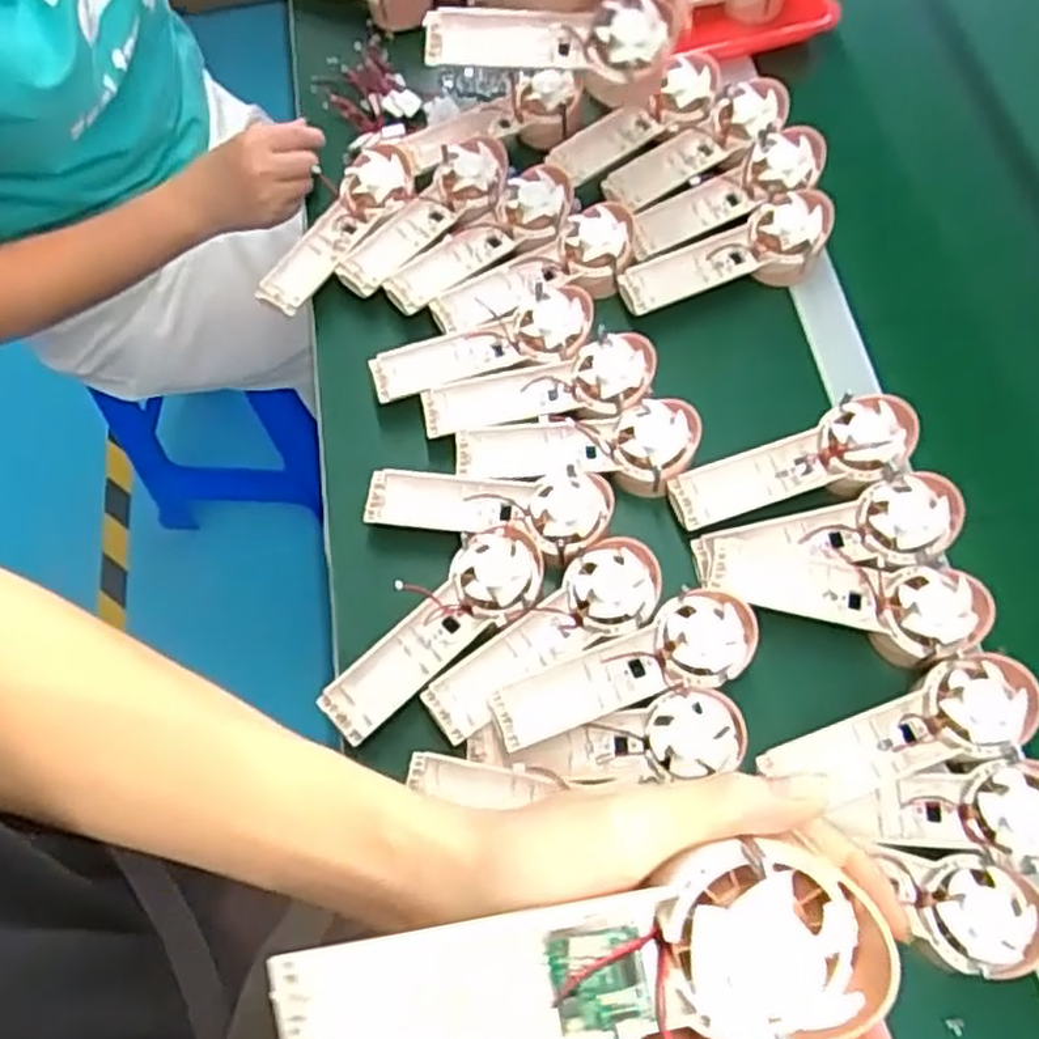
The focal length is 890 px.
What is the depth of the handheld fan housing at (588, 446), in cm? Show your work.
Endpoints: (455, 447), (698, 447)
Real size ≈ 17.5 cm
Size in the image = 698 − 455 = 243 px
Distance = focal length × real size ÷ size in the image = 890 × 17.5 ÷ 243 = 64.1 cm
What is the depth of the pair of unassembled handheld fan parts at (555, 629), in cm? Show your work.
Endpoints: (426, 708), (656, 558)
Real size ≈ 18.2 cm
Size in the image = √((656 − 426)² + (708 − 558)²) = 275 px
Distance = focal length × real size ÷ size in the image = 890 × 18.2 ÷ 275 = 58.9 cm
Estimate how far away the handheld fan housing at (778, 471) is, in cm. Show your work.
Endpoints: (678, 523), (916, 414)
Real size ≈ 18.5 cm
Size in the image = √((916 − 678)² + (523 − 414)²) = 262 px
Distance = focal length × real size ÷ size in the image = 890 × 18.5 ÷ 262 = 62.8 cm
